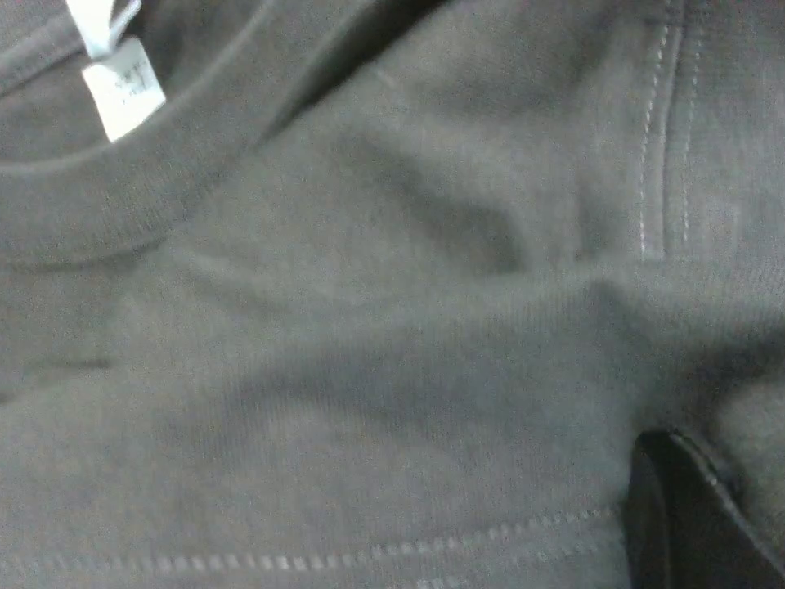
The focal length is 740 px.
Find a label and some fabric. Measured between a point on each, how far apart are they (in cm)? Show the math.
Label: pixel (121, 80), depth ≈ 18.7 cm
Fabric: pixel (488, 231), depth ≈ 15.1 cm
Difference in the image plane ≈ 9.8 cm
Depth difference = 18.7 − 15.1 = 3.6 cm
Distance = √(difference in the image plane² + depth difference²) = √(9.8² + 3.6²) = 10.4 cm
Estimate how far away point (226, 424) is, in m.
0.144
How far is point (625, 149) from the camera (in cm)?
14.8
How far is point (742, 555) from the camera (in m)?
0.086
